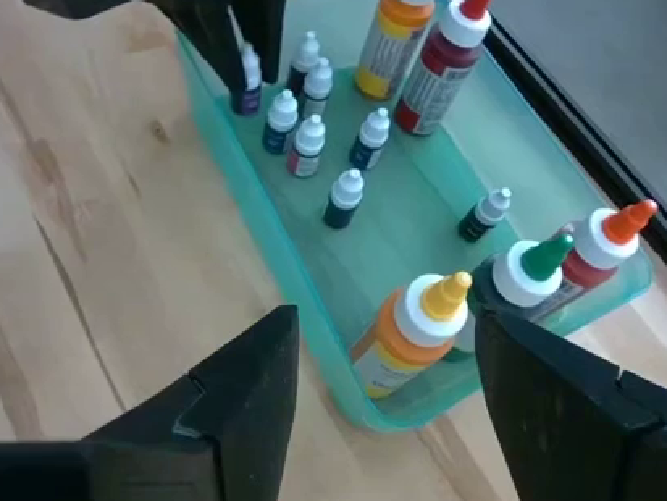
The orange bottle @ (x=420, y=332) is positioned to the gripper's right.
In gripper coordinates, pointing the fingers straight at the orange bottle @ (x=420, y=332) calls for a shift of 1.5cm to the right and 4.5cm down.
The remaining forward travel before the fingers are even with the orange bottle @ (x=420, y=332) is 8.1cm.
